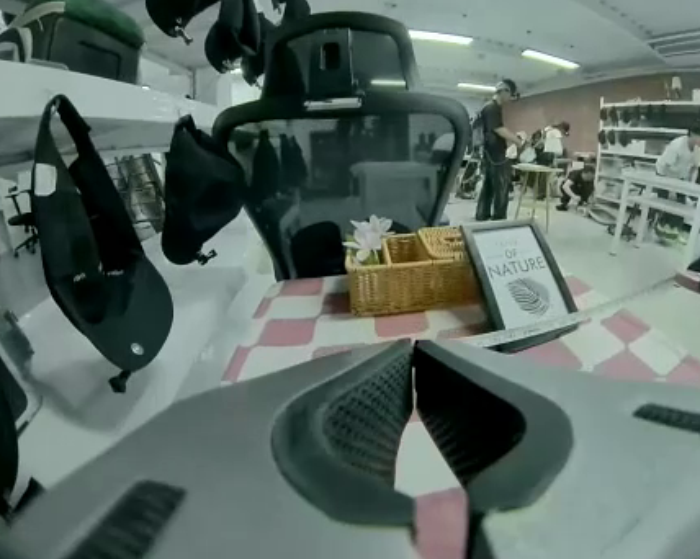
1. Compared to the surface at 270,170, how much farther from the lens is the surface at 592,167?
About 2.188 m.
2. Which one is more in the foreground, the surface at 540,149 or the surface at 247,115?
The surface at 247,115.
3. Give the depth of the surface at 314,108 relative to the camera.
About 0.337 m.
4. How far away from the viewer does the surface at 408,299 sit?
About 0.392 m.
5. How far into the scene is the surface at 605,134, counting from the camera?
About 2.203 m.
